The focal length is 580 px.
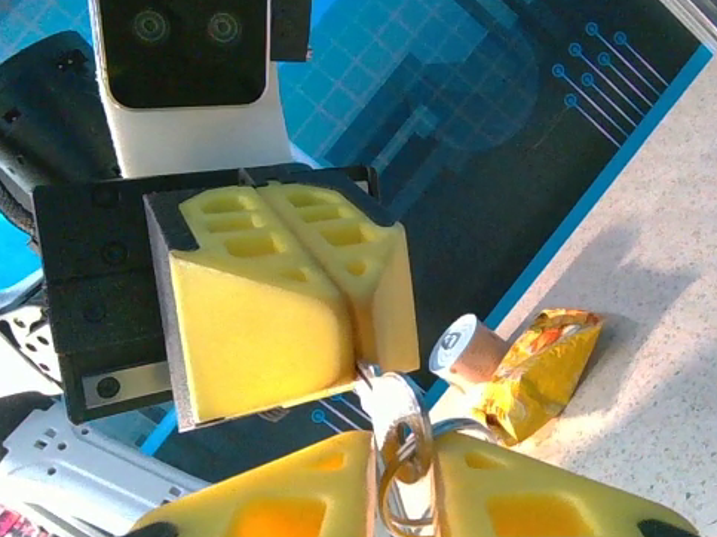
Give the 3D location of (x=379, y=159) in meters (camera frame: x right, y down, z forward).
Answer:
(0.027, -0.141, 0.743)

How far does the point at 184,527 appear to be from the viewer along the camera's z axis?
0.216 ft

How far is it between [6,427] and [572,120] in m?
0.706

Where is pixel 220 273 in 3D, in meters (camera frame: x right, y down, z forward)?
(-0.024, 0.001, 0.103)

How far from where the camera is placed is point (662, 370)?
41.4 cm

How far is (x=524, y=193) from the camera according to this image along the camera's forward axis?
2.523 ft

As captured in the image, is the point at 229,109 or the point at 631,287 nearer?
the point at 229,109

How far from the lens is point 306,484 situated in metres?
0.074

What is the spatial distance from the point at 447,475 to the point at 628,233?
1.902ft

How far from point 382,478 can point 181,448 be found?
72.9 centimetres

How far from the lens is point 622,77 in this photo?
0.760 metres

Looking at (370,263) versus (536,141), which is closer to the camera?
(370,263)

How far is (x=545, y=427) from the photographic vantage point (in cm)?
49.1

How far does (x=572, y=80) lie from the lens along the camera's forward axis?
2.474 feet

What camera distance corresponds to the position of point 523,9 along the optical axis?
0.735 meters

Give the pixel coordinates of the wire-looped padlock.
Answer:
(404, 479)

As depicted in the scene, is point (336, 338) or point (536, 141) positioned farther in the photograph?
point (536, 141)

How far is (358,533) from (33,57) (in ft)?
0.760
